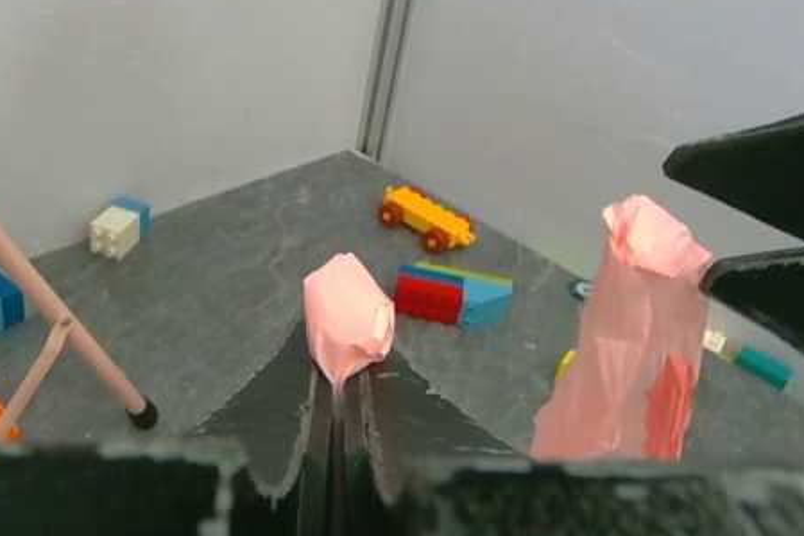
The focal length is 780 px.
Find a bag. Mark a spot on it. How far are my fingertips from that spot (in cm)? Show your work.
Where the fingertips would meet: pixel (342, 306), depth ≈ 14.9 cm
Bag: pixel (616, 413), depth ≈ 21.9 cm
Forward = object depth - fingertip depth = 21.9 - 14.9 = 7.0 cm
Right of the fingertips ≈ 7.7 cm
Down from the fingertips ≈ 3.9 cm
Total distance = √(forward² + right² + down²) = √(7.0² + 7.7² + 3.9²) = 11.1 cm
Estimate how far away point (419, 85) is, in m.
0.976
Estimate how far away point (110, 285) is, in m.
0.712
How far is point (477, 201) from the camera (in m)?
0.966
